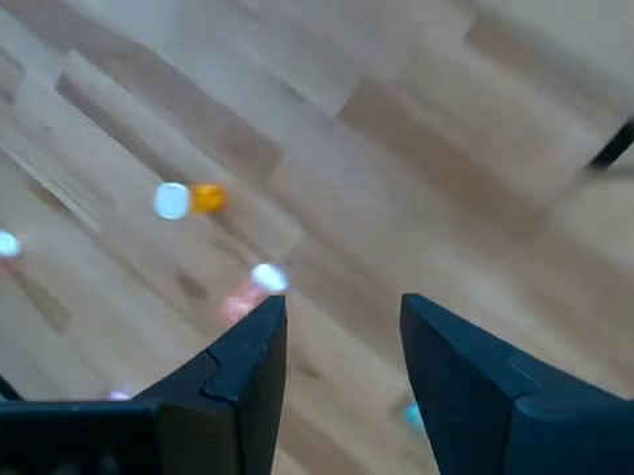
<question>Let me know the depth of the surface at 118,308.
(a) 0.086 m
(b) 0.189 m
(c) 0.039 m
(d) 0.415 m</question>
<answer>d</answer>
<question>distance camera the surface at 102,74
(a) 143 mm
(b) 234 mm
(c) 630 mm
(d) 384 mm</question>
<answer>d</answer>
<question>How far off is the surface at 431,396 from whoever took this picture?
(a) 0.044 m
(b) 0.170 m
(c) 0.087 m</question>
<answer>c</answer>
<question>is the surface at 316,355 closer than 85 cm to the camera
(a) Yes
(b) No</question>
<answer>a</answer>
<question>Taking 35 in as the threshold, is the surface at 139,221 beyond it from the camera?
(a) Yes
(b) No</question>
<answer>b</answer>
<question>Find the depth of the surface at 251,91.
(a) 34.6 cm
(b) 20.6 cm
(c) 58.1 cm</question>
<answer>a</answer>
